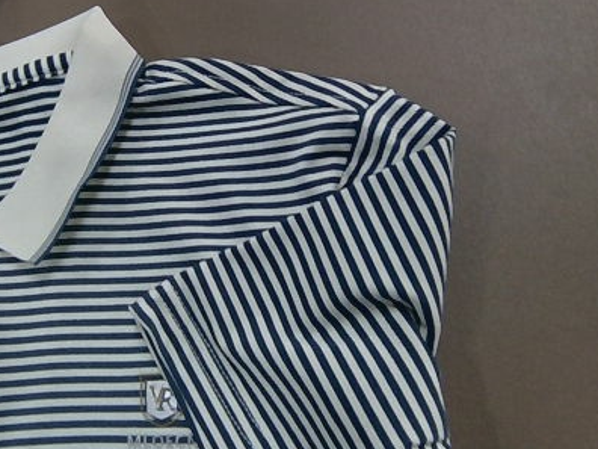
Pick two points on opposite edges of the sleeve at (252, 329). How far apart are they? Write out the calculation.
Real size ≈ 11.9 cm
Opposite edges: (146, 336), (439, 318)
Size in the image = √((439 − 146)² + (336 − 318)²) = 294 px
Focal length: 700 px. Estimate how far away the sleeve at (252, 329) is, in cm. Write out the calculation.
Distance = focal length × real size ÷ size in the image = 700 × 11.9 ÷ 294 = 28.3 cm
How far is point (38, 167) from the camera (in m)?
0.341
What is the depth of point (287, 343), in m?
0.278
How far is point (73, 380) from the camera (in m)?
0.311
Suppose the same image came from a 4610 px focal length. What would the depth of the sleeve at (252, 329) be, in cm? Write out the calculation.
Distance = focal length × real size ÷ size in the image = 4610 × 11.9 ÷ 294 = 186.6 cm
